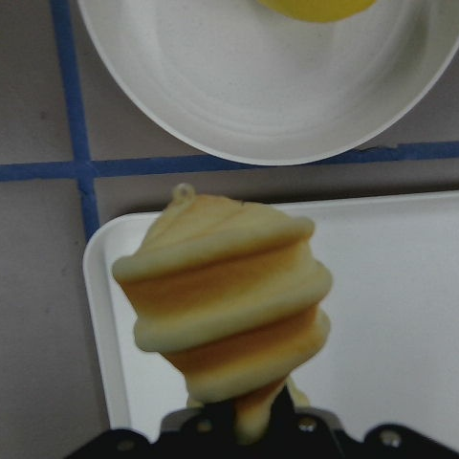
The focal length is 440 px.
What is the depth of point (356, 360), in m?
0.302
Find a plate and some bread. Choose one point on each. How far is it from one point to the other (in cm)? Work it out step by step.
Plate: at (255, 85), depth ≈ 24.7 cm
Bread: at (225, 286), depth ≈ 11.4 cm
Gap across the image ≈ 9.7 cm
Depth gap = 24.7 − 11.4 = 13.3 cm
Total distance = √(gap across the image² + depth gap²) = √(9.7² + 13.3²) = 16.5 cm
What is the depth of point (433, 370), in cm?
30.4
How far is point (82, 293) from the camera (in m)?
0.289
